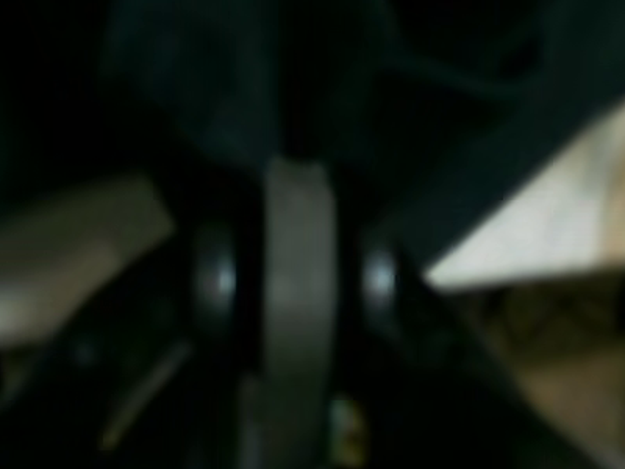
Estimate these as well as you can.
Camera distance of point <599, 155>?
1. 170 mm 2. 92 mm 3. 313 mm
3. 313 mm
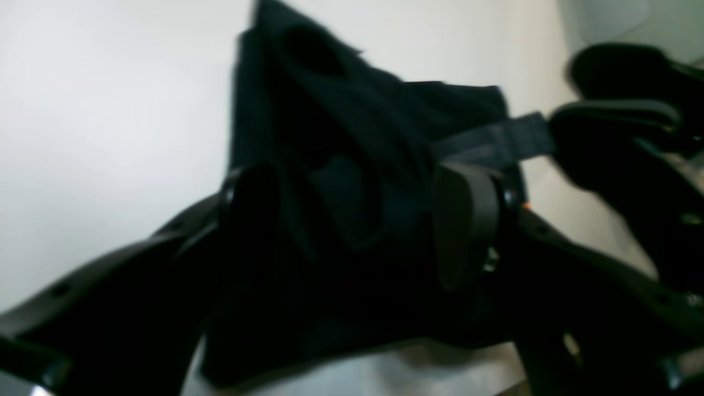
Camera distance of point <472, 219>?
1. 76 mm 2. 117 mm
1. 76 mm
